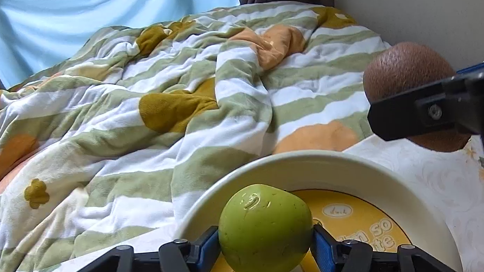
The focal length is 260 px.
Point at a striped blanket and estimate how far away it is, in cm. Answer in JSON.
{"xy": [127, 109], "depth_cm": 47.3}
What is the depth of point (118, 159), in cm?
46.5
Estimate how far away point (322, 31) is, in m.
0.73
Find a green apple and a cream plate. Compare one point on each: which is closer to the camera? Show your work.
Green apple: pixel (265, 237), depth ≈ 11.9 cm
Cream plate: pixel (340, 169), depth ≈ 18.7 cm
Depths: 11.9 < 18.7
Answer: green apple
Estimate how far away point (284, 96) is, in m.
0.57
